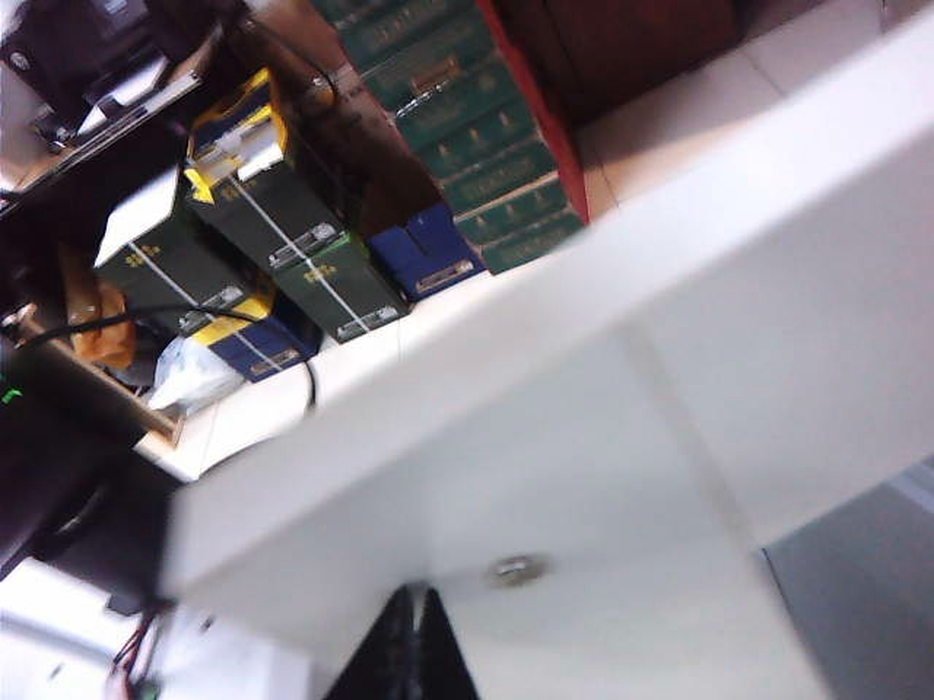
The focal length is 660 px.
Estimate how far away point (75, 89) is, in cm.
111.9
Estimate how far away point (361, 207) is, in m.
1.292
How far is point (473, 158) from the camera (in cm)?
110.3
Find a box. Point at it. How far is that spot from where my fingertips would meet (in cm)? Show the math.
Where the fingertips would meet: pixel (413, 606), depth ~ 9.6 cm
Box: pixel (426, 255), depth ~ 131.7 cm
Forward = object depth - fingertip depth = 131.7 - 9.6 = 122.1 cm
Right of the fingertips ~ -8.8 cm
Down from the fingertips ~ -22.0 cm
Straight-line distance = sqrt(forward**2 + right**2 + down**2) = sqrt(122.1**2 + (-8.8)**2 + (-22.0)**2) = 124.4 cm
